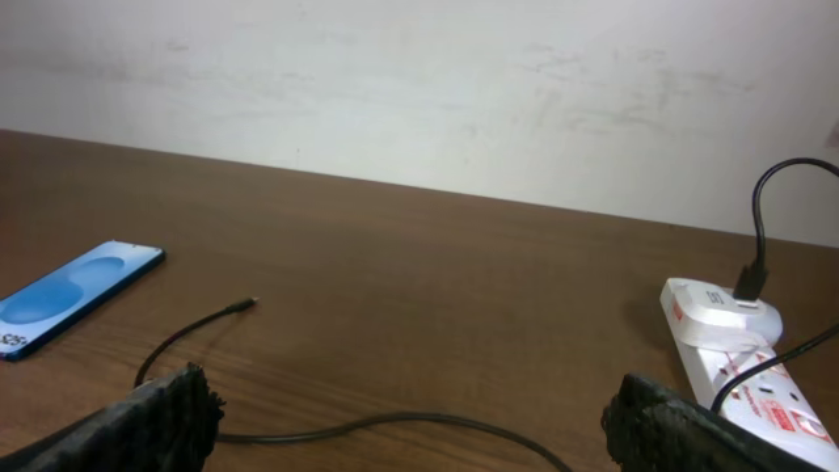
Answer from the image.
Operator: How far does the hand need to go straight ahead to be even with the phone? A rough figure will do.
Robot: The along-axis distance from the fingertips to the phone works out to 229 millimetres.
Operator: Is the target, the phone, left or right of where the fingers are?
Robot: To bring the tool in line with the phone, nudge it left.
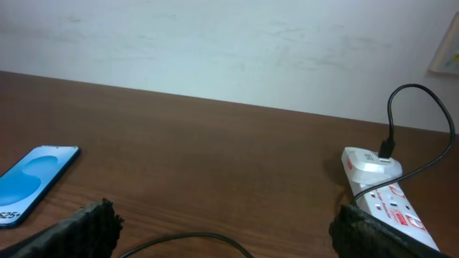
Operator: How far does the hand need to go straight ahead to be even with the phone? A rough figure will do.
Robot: The along-axis distance from the fingertips to the phone works out to 191 millimetres.
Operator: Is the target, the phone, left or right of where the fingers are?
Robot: To bring the tool in line with the phone, nudge it left.
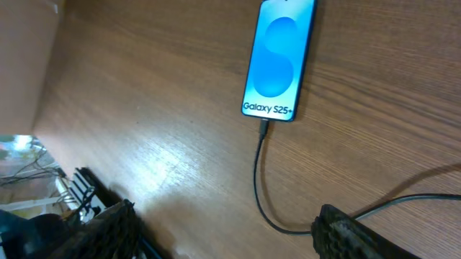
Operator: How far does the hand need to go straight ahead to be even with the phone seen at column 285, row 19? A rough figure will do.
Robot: The along-axis distance from the fingertips to the phone works out to 257 millimetres.
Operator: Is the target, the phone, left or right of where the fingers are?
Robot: To bring the tool in line with the phone, nudge it right.
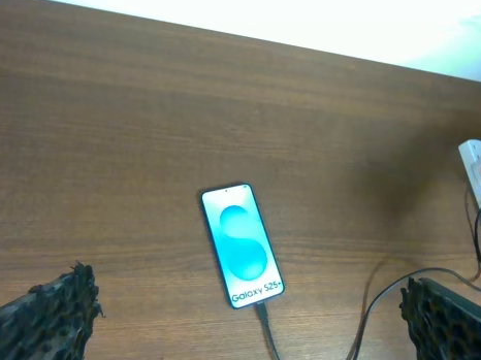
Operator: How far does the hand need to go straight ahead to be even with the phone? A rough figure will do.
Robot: The along-axis distance from the fingertips to the phone works out to 300 millimetres.
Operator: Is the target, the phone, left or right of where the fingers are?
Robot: To bring the tool in line with the phone, nudge it left.
